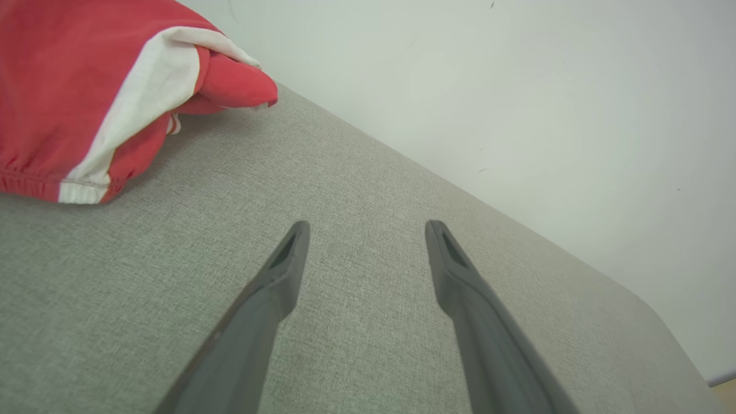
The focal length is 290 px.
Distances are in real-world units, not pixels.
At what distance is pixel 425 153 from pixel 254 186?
461 millimetres

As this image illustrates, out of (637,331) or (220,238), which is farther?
(637,331)

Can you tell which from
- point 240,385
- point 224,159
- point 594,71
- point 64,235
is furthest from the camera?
point 594,71

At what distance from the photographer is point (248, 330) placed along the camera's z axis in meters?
0.065

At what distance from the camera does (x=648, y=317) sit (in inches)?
19.37

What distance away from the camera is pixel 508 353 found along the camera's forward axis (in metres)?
0.059

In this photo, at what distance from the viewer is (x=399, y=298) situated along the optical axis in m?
0.224

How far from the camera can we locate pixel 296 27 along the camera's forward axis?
1.744 ft

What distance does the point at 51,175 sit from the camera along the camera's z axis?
136 millimetres

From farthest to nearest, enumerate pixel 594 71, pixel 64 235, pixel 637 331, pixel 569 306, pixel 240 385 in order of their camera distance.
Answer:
pixel 594 71 > pixel 637 331 > pixel 569 306 > pixel 64 235 > pixel 240 385

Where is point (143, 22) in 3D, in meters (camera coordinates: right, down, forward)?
(-0.138, -0.113, 0.169)

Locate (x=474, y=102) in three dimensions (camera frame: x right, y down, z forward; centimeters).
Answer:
(20.9, -20.3, 56.4)

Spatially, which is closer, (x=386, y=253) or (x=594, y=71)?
(x=386, y=253)

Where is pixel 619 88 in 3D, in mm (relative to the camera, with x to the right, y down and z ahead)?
(465, -221, 518)

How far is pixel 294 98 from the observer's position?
16.47 inches

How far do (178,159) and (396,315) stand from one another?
0.684 feet

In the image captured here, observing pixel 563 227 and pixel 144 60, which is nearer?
pixel 144 60

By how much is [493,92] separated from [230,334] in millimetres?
611

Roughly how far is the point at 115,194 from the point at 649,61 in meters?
0.774

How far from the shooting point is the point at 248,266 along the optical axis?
0.610 ft

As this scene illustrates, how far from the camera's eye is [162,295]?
0.152 meters

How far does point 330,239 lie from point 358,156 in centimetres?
15.4

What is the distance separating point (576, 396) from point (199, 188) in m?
0.371
